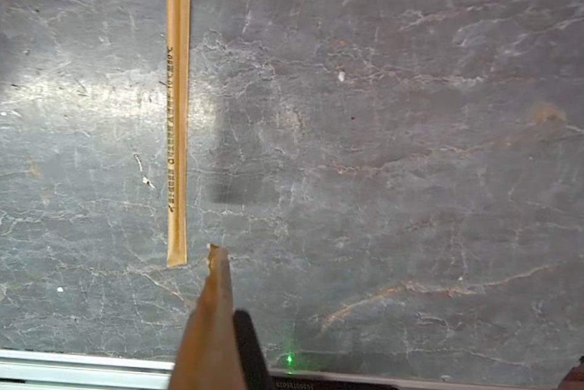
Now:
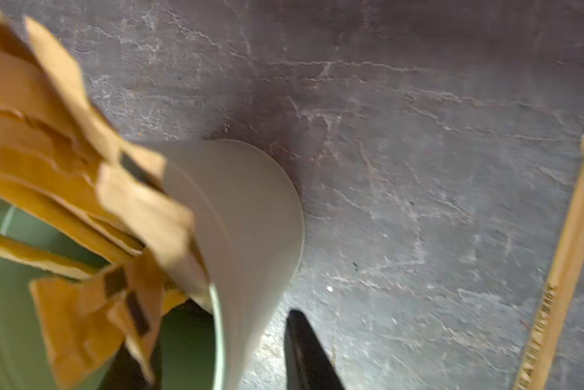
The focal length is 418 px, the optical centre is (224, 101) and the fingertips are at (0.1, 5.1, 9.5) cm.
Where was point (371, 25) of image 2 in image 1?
out of view
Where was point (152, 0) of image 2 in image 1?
out of view
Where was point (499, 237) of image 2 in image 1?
[122, 16]
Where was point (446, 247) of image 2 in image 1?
[83, 41]
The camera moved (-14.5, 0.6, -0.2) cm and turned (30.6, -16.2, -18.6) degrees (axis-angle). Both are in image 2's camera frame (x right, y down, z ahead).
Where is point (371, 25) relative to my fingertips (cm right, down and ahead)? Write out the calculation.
In image 1: out of view, so can't triangulate
Depth by eye ≈ 26.0 cm
Right of the camera ≈ 9.2 cm
Down from the camera ≈ -4.4 cm
From the fingertips = (right, down, depth) − fingertips = (9.2, -4.4, 26.0) − (0.1, 5.1, 9.5) = (9.1, -9.5, 16.5) cm
Would the fingertips close on that exact spot? no
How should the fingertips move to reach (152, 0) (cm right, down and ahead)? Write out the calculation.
In image 1: out of view, so can't triangulate
Depth by eye ≈ 31.2 cm
Right of the camera ≈ -5.4 cm
Down from the camera ≈ -7.0 cm
From the fingertips = (right, down, depth) − fingertips = (-5.4, -7.0, 31.2) − (0.1, 5.1, 9.5) = (-5.5, -12.1, 21.7) cm
Would the fingertips close on that exact spot? no
